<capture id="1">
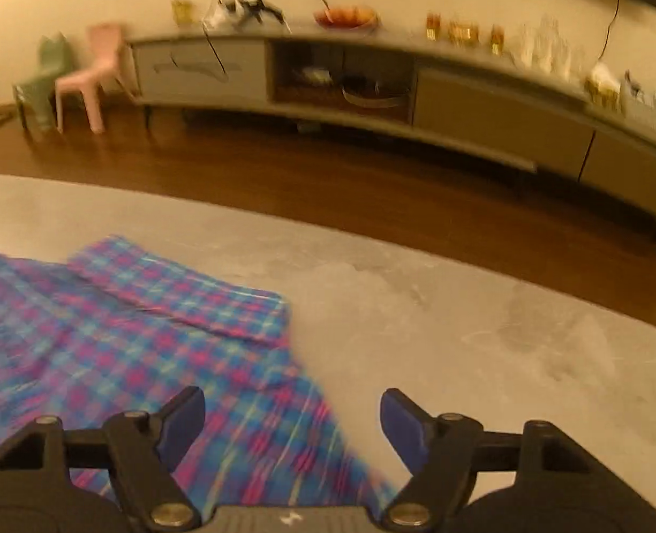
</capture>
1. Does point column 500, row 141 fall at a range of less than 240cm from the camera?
yes
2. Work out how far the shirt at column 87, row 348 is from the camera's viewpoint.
Estimated at 22.3cm.
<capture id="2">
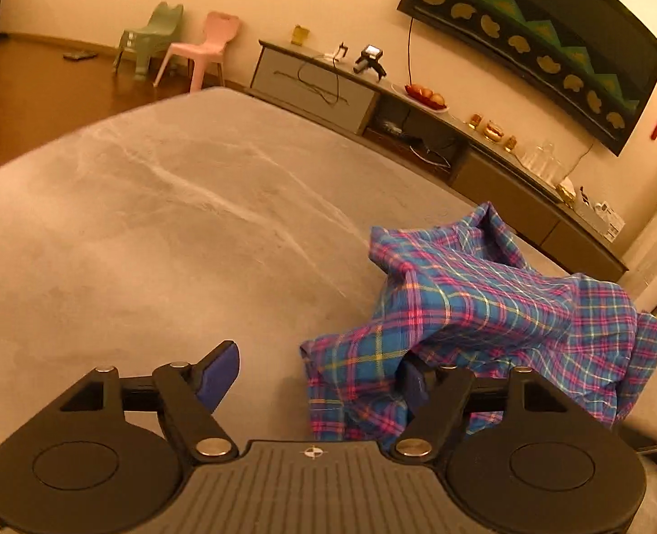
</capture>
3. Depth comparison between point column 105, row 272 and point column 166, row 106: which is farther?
It would be point column 166, row 106.
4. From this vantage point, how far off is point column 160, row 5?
Close to 160.9cm.
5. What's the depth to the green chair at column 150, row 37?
About 159.4cm from the camera.
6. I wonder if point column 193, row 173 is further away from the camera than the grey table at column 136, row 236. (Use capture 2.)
yes
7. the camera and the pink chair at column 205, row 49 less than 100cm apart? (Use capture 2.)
no
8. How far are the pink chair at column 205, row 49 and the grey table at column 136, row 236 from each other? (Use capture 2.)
Around 202.9cm, point to point.
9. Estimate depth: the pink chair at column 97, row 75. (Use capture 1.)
The pink chair at column 97, row 75 sits about 164.1cm away.
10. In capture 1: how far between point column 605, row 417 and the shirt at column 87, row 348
About 34.4cm, straight-line.
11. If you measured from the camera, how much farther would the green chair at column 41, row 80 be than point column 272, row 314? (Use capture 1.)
The green chair at column 41, row 80 is 142.8cm farther back.
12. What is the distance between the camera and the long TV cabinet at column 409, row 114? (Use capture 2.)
Depth: 162.8cm.
